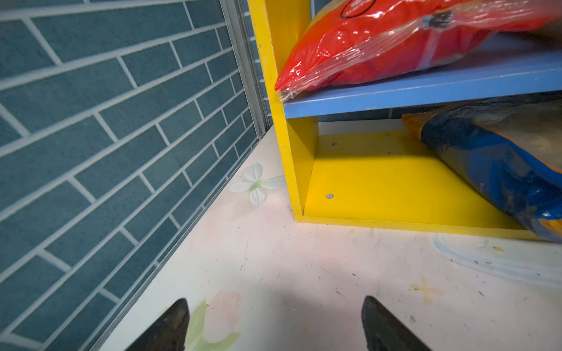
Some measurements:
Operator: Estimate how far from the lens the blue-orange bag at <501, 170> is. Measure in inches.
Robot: 7.2 in
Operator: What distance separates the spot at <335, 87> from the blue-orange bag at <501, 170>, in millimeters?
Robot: 172 mm
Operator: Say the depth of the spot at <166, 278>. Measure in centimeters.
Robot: 25.3 cm
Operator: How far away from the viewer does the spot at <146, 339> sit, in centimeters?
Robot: 6.7 cm
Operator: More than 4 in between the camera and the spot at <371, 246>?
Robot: Yes
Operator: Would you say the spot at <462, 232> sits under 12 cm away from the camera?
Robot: No
